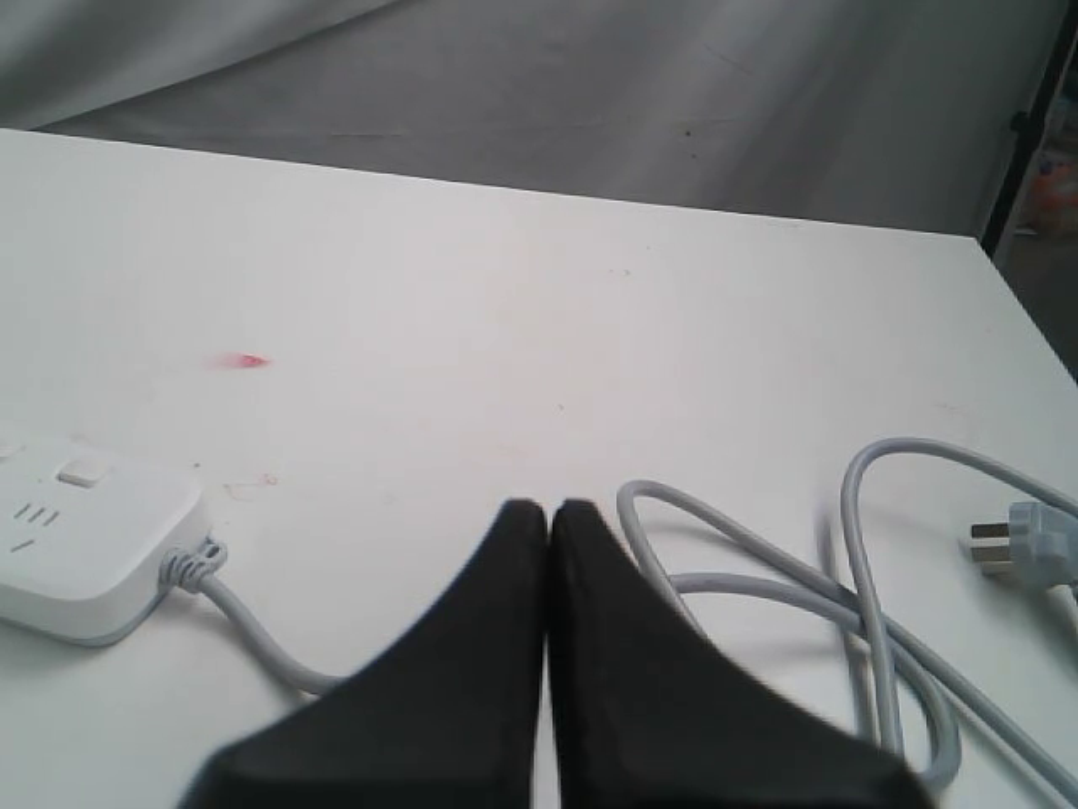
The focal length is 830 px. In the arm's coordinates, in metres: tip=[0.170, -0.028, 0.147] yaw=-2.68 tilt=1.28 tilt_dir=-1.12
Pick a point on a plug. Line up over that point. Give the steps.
Plug: at (1024, 543)
Spot straight below the gripper: below the picture
Error right in the picture ≈ 0.215 m
Error up in the picture ≈ 0.160 m
Picture right, in the arm's axes = (cos(yaw), sin(yaw)) = (cos(-2.68), sin(-2.68)) = (-0.895, -0.445)
Picture up, in the arm's axes = (-sin(yaw), cos(yaw)) = (0.445, -0.895)
Move = error right × picture right + error up × picture up = 0.215 × (-0.895, -0.445) + 0.160 × (0.445, -0.895) = (-0.121, -0.239) m
Target = tip + move = (0.170, -0.028) + (-0.121, -0.239) = (0.049, -0.267) m
Distance to move = √((-0.121)² + (-0.239)²) = 0.268 m
Lined up already (within 0.02 m)? 0.268 ≥ 0.02, so no
